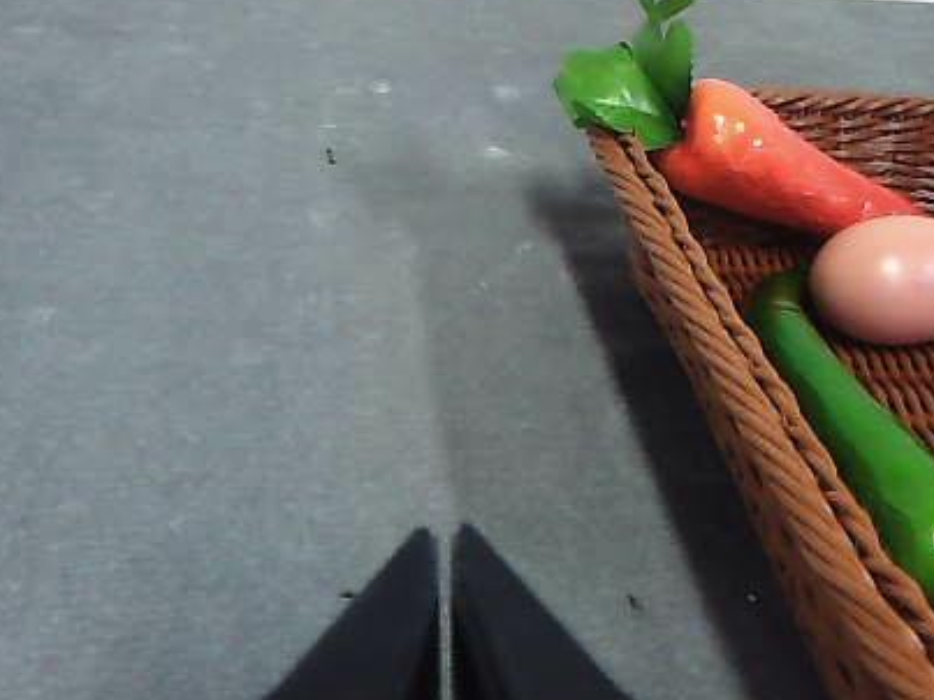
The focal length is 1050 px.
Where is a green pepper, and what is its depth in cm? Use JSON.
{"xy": [881, 455], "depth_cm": 27.0}
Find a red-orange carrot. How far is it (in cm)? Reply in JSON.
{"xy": [777, 163], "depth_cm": 37.4}
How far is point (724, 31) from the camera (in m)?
0.686
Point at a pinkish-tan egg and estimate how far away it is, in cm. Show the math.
Pixel: (895, 281)
Edge pixels: (899, 214), (899, 344)
Size in pixels = 344 − 214 = 130 px
Real size ≈ 4.5 cm
Distance from the camera = focal length × real size ÷ size in pixels = 1050 × 4.5 ÷ 130 = 36.3 cm
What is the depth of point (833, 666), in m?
0.238
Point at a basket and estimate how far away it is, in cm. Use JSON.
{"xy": [777, 508], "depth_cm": 23.0}
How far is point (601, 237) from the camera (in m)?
0.443
